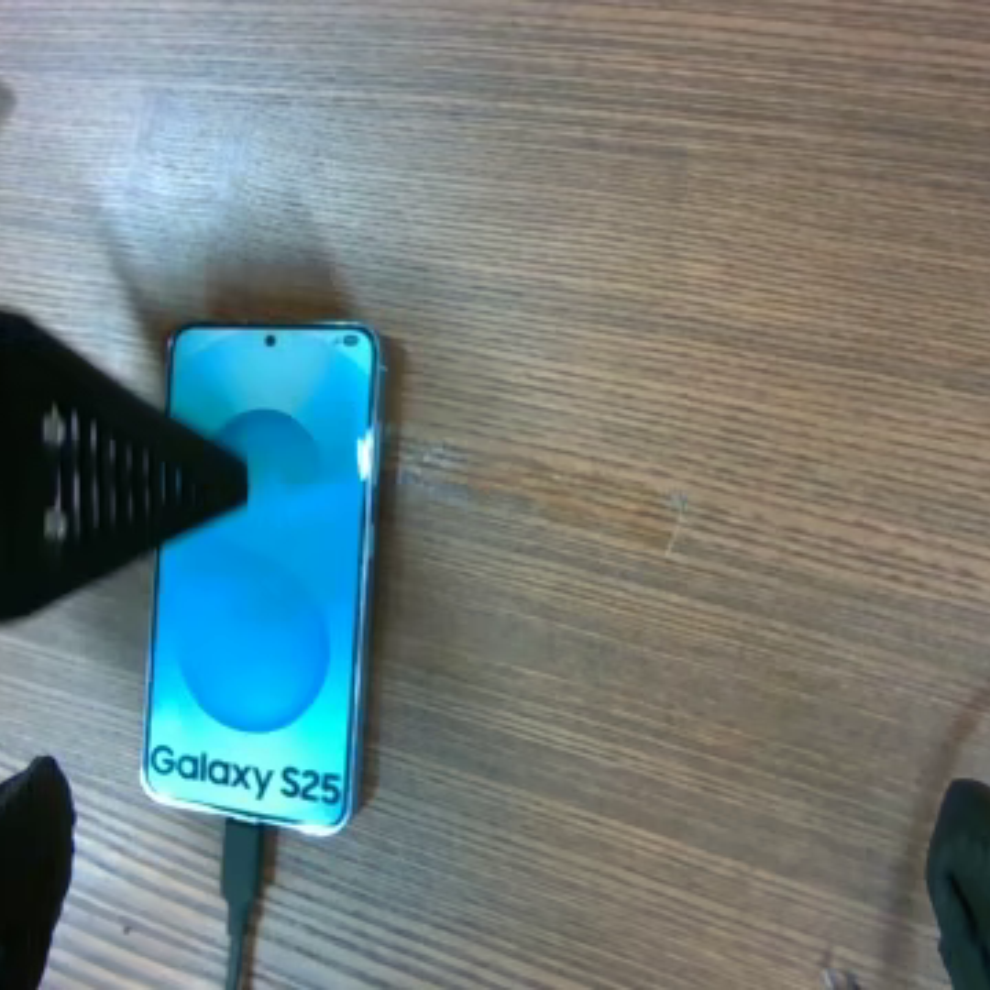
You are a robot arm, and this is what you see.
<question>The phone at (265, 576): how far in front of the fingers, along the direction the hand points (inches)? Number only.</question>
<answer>6.0</answer>
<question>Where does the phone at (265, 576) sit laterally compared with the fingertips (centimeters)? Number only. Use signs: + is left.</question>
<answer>+7.0</answer>
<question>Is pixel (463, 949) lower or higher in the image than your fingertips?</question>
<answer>lower</answer>
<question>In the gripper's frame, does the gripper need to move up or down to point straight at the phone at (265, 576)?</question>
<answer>down</answer>
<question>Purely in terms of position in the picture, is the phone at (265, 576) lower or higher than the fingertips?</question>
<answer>higher</answer>
